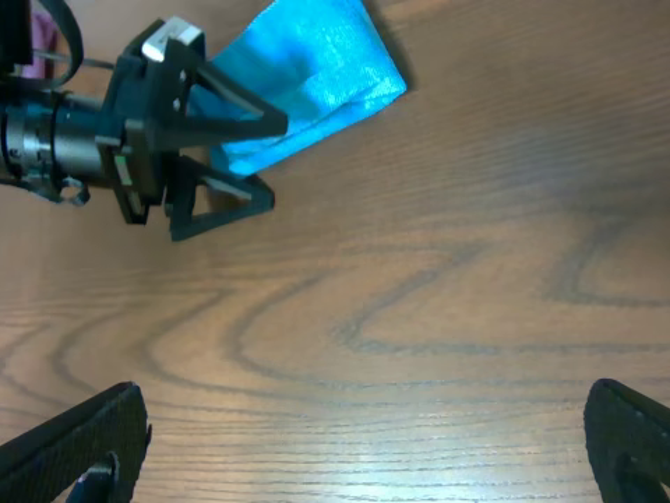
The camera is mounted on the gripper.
### Kindly provide the distance between point (x=440, y=354) and point (x=567, y=309). (in cm) Number only.
7.8

### Looking at this photo, what's the depth of point (x=440, y=354) (cm)? Number only.
27.5

### depth of point (x=567, y=309)
(in cm) Number only.
24.8

### How far away does point (x=211, y=417) sit from the point where this was shot (cm)? Number only.
34.3

### Depth of point (x=134, y=20) from the viewer (cm)? Number only.
49.9

